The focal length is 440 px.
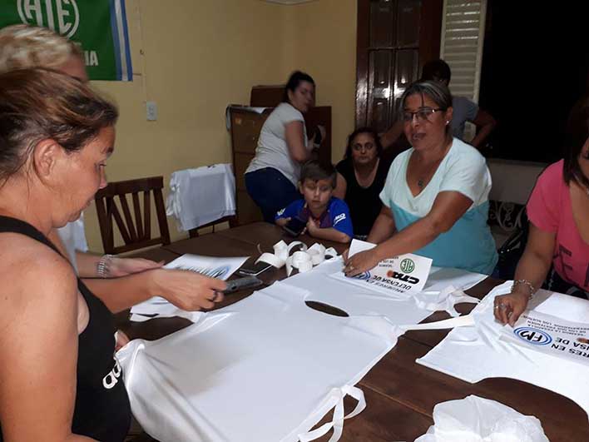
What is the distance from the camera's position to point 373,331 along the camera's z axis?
105 cm

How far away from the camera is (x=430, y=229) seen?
1409 millimetres

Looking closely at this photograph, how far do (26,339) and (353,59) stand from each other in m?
3.90

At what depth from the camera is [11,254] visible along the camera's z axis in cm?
54

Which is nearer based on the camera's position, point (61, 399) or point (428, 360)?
point (61, 399)

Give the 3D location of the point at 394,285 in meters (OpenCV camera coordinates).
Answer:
(0.30, 0.19, 1.31)

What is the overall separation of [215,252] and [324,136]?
248cm

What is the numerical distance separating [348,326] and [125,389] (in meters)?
0.52

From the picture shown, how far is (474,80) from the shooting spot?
3.46 meters

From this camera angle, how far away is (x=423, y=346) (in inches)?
39.4

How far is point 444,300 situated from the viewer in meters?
1.21

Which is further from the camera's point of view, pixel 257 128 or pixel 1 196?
pixel 257 128

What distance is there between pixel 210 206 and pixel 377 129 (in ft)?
4.94

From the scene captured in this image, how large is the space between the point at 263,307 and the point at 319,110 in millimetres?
3041

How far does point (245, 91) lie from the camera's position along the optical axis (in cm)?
411

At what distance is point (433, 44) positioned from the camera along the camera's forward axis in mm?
3161

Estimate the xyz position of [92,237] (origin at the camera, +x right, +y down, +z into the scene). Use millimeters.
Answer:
(-1508, 124, 3257)

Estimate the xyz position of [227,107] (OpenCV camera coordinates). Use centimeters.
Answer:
(-61, -103, 396)

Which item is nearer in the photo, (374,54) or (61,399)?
(61,399)

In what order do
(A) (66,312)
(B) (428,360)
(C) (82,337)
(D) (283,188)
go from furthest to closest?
(D) (283,188) → (B) (428,360) → (C) (82,337) → (A) (66,312)

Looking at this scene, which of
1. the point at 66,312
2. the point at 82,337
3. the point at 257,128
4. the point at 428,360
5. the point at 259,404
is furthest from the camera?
the point at 257,128

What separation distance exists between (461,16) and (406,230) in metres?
2.74

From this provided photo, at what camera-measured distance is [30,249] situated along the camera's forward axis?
21.5 inches
